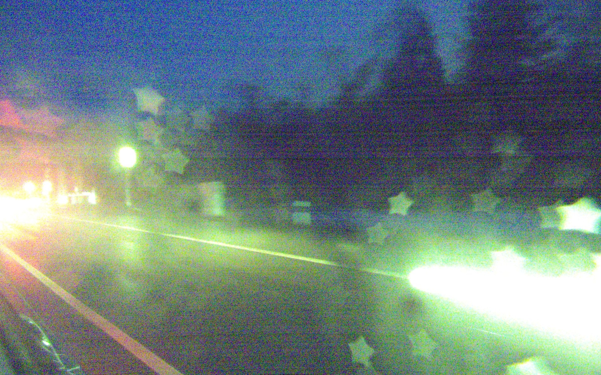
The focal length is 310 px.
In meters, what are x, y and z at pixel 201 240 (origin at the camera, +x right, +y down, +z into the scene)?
(-5.27, 2.93, 17.52)

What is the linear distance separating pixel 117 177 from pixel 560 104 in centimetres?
5786

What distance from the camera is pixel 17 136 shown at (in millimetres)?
32734

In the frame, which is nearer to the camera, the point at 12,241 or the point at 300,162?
the point at 12,241

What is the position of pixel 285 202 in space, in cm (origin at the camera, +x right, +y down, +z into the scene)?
(-63, 94, 1909)

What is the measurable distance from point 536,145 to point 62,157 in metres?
43.1

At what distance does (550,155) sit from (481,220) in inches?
162

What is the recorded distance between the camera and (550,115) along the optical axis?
1455cm

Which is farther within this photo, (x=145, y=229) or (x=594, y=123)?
(x=594, y=123)

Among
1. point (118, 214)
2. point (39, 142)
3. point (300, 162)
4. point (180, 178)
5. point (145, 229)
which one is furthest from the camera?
point (39, 142)

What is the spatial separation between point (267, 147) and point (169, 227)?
14433mm

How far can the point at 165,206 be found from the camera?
89.1 feet

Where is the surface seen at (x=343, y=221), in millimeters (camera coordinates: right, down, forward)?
(2216, 1572, 14547)

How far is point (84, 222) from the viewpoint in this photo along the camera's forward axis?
15450 mm

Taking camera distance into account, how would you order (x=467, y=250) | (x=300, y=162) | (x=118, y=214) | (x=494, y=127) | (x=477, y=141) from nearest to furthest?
(x=467, y=250) < (x=477, y=141) < (x=494, y=127) < (x=300, y=162) < (x=118, y=214)

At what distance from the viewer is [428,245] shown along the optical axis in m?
13.6

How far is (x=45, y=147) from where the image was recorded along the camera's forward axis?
33.8m

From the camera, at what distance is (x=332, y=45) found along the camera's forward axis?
152 centimetres

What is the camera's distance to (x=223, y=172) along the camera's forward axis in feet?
87.9

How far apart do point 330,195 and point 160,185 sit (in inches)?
736

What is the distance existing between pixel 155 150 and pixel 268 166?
22623 mm

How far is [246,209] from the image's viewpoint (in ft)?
64.2

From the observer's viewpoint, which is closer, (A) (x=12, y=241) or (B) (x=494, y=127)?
(A) (x=12, y=241)
